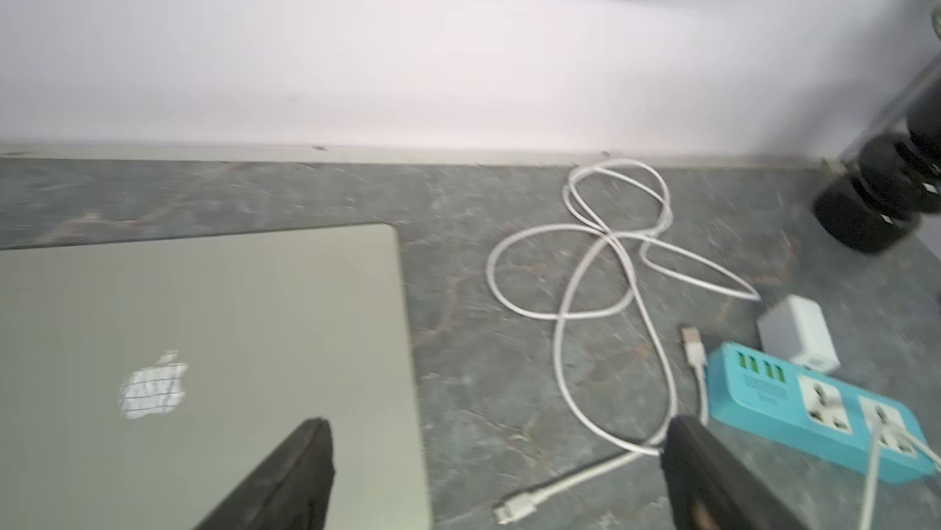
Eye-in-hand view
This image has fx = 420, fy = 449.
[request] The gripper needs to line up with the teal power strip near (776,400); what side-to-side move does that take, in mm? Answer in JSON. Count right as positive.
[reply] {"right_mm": 217}
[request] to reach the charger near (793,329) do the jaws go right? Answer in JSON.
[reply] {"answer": true}
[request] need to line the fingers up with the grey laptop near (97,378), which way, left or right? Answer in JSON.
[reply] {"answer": "left"}
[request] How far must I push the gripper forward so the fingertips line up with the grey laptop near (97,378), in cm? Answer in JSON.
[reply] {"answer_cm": 11.7}
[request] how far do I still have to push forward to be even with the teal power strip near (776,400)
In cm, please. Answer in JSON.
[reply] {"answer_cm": 15.8}
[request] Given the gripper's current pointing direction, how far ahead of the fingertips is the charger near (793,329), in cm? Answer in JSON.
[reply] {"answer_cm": 21.1}
